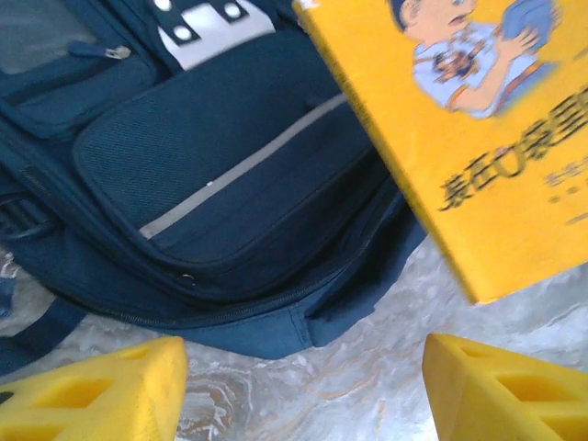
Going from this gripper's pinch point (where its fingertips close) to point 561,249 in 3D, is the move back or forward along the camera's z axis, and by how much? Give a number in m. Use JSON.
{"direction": "forward", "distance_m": 0.076}

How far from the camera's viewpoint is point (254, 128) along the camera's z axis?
0.973 ft

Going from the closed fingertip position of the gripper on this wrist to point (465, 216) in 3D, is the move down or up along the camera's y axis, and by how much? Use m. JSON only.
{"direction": "up", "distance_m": 0.037}

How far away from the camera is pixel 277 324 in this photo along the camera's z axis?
227 mm

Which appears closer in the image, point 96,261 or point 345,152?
point 96,261

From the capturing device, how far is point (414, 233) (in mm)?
279

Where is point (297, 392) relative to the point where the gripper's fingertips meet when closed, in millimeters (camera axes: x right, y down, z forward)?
(-2, 92, 172)

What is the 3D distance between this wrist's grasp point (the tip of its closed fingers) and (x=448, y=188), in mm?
133

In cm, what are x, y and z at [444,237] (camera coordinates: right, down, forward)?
(7.6, 0.9, 18.7)

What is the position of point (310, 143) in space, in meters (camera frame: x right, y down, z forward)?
(0.010, -0.063, 0.294)

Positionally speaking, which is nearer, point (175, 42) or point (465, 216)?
point (465, 216)

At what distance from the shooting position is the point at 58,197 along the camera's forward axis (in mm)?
245

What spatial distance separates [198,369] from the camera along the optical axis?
0.257m

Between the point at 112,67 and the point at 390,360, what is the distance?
1.098 feet

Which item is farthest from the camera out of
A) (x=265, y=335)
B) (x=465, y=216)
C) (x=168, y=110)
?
(x=168, y=110)

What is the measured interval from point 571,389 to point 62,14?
40.6 cm

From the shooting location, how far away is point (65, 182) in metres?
0.247

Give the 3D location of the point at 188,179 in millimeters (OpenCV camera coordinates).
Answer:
(-81, -30, 265)

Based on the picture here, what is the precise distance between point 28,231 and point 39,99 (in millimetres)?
103

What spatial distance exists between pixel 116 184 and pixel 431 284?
27.7cm

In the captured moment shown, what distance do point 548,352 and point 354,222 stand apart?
22.8 centimetres

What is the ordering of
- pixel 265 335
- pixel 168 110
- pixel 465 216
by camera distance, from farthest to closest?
pixel 168 110, pixel 265 335, pixel 465 216

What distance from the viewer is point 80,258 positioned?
0.238 m

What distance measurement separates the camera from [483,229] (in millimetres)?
181

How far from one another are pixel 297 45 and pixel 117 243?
24.4cm

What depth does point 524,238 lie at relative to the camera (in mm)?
174
